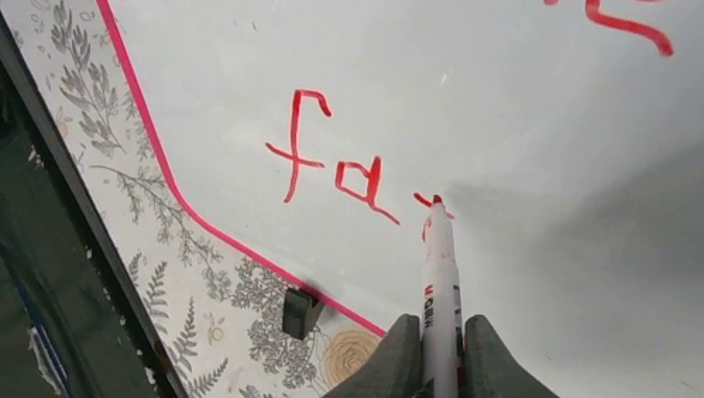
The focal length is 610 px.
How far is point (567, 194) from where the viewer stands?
6.62 inches

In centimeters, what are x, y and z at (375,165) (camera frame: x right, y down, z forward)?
(0.9, -1.1, 21.7)

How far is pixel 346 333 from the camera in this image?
33.6 centimetres

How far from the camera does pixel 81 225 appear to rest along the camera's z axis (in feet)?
1.391

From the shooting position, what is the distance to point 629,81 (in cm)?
13.6

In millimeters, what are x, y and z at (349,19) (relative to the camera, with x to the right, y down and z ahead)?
(0, -51, 183)

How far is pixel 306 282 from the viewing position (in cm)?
31.3

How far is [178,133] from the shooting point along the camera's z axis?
11.65 inches

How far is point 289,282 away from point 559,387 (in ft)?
0.499

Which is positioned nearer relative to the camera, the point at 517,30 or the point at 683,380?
the point at 517,30

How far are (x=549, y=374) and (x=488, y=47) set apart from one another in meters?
0.137

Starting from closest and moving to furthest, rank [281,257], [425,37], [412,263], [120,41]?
1. [425,37]
2. [412,263]
3. [120,41]
4. [281,257]

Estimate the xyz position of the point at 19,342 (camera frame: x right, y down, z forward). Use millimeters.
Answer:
(-218, 96, 433)

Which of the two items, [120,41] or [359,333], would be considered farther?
[359,333]

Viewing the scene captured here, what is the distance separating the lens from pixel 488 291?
8.67 inches

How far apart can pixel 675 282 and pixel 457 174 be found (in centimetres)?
7.3

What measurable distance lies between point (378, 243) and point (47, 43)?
308 mm

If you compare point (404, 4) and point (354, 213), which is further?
point (354, 213)

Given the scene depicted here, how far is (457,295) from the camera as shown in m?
0.151

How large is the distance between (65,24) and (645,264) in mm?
402

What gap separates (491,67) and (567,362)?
0.119 m

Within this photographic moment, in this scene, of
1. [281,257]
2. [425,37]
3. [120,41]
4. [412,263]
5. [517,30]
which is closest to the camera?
[517,30]

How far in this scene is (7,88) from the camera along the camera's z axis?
452mm
